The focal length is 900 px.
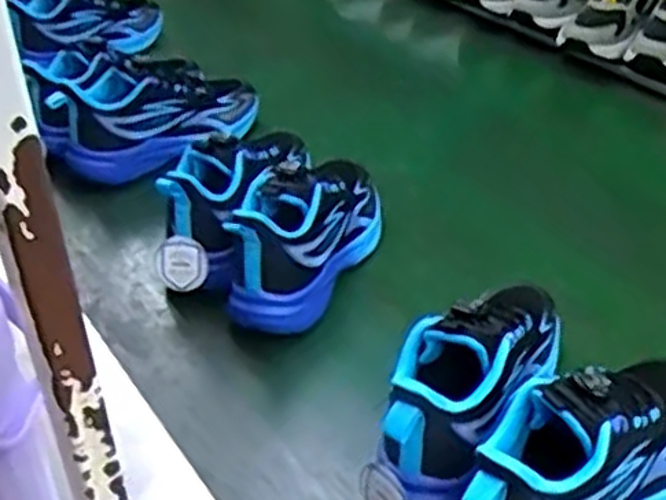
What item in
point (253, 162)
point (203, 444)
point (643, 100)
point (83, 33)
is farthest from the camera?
point (83, 33)

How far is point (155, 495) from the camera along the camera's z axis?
24.42 inches

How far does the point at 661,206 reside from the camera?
1194mm

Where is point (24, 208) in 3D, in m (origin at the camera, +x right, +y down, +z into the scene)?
(-0.116, -0.016, 0.345)

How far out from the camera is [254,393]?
2.651 feet

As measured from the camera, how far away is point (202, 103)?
1084 mm

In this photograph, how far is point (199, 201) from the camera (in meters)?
0.807

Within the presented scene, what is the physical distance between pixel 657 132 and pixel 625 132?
0.143 ft

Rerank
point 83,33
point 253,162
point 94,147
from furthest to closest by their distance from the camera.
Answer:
point 83,33, point 94,147, point 253,162

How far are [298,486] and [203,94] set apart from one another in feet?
1.865

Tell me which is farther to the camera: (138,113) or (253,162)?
(138,113)

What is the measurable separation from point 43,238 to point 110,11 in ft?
3.463

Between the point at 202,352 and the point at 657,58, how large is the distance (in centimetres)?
72.9

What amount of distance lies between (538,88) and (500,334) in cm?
80.4

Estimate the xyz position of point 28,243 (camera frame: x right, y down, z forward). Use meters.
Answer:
(-0.118, -0.002, 0.354)

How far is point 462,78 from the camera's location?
4.691ft

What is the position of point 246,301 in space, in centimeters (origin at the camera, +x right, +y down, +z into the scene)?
(-7.4, 4.4, 77.6)

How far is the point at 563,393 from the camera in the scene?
559 mm

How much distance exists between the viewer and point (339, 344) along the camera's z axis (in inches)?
32.52

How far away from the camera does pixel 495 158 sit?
1.377 m

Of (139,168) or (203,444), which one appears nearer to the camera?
(203,444)

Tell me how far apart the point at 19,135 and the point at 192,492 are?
35.1cm
